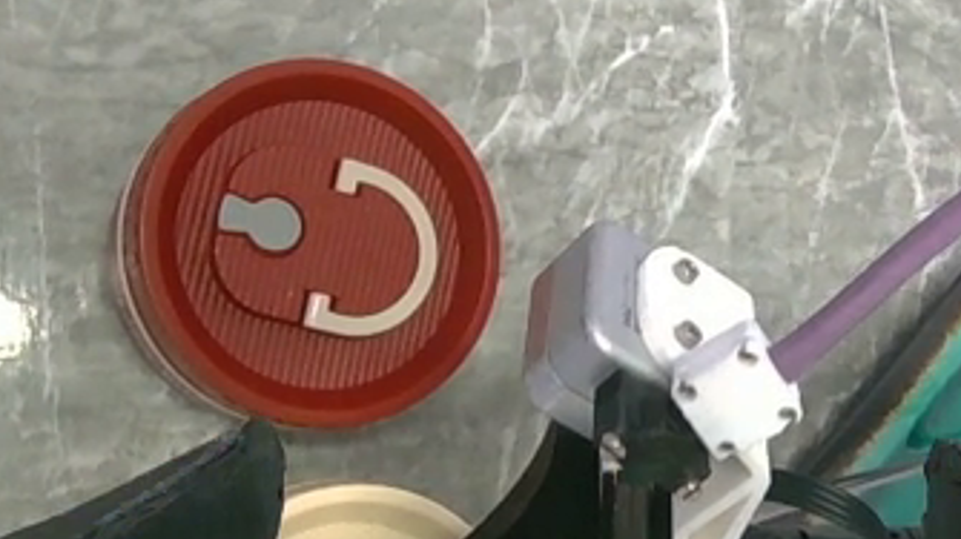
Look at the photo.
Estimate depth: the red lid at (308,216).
34.6 cm
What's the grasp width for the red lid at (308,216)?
11.7 cm
